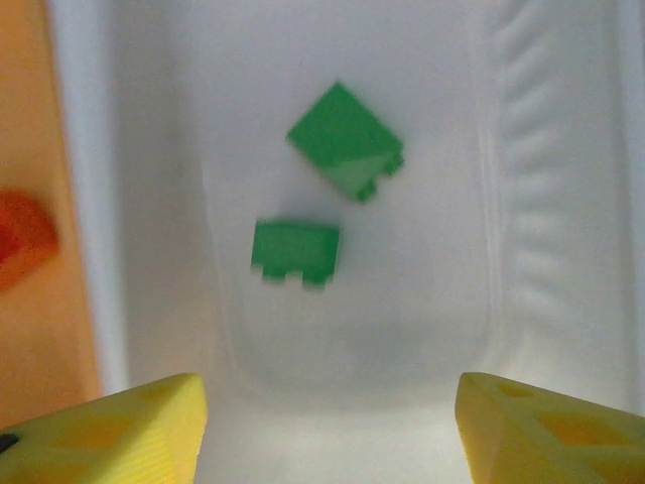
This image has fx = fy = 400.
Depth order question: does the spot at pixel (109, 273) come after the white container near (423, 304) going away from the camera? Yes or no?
no
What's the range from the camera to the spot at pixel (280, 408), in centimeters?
19 centimeters
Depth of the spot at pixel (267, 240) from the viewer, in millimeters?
149 millimeters
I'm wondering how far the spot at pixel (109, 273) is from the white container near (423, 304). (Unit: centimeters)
12 centimeters
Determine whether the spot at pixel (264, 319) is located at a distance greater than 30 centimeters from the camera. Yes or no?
no
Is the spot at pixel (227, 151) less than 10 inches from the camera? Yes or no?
yes
